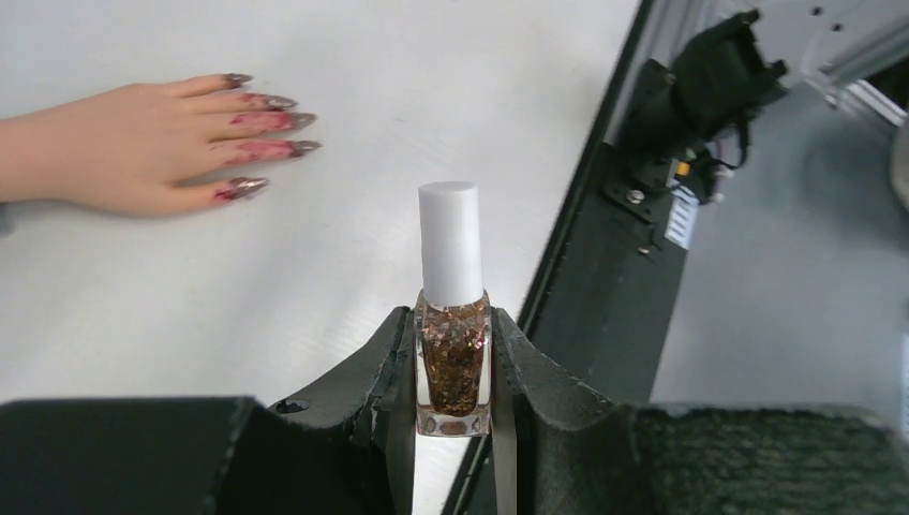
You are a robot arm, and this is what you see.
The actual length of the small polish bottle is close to 70 mm.
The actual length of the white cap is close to 32 mm.
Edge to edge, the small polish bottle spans 20 mm.
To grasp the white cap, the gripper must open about 15 mm.
